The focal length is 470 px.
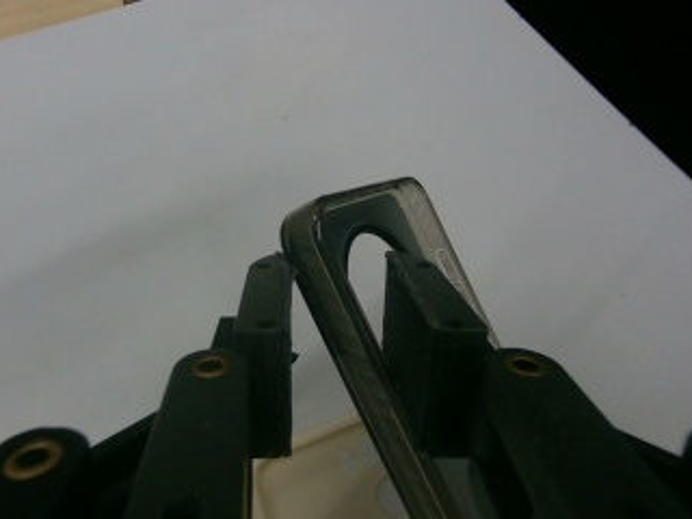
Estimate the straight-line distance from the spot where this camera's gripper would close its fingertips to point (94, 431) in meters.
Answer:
0.137

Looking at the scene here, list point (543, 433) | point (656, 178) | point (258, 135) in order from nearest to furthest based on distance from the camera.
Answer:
point (543, 433) → point (258, 135) → point (656, 178)

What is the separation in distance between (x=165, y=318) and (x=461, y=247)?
17.1 cm

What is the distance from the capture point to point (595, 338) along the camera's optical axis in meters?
0.288

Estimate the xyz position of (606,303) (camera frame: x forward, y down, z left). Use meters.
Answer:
(0.301, 0.027, -0.157)

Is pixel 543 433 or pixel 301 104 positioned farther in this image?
pixel 301 104

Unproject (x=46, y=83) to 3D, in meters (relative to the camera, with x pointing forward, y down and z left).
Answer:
(0.236, -0.095, 0.161)

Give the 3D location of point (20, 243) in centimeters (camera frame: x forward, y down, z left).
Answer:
(20.0, -0.7, 14.9)

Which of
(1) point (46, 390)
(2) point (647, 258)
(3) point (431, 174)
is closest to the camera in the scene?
(1) point (46, 390)

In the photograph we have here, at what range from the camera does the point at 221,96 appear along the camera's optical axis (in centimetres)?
27.0

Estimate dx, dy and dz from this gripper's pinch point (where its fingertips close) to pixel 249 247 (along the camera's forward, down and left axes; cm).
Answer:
(12.4, -1.4, 4.8)

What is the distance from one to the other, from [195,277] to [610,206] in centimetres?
27.9

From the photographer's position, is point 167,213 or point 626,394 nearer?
point 167,213

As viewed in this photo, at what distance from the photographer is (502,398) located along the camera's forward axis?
0.222ft

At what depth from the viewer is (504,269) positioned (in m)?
0.287

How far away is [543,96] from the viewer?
36.2cm

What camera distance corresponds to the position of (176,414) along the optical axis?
59 mm

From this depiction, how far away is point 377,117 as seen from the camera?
0.989 ft

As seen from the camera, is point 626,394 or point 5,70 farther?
point 626,394

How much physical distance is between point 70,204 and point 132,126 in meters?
0.056

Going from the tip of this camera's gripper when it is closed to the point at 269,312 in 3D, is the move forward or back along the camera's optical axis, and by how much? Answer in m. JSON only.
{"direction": "back", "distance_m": 0.033}

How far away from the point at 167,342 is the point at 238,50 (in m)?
0.188

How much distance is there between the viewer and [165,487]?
0.157 ft

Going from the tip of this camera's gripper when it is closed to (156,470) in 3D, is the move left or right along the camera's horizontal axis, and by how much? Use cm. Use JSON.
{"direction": "left", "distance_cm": 1.9}

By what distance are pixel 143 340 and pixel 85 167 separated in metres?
0.095

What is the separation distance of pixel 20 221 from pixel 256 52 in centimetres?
17.1

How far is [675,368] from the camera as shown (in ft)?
0.974
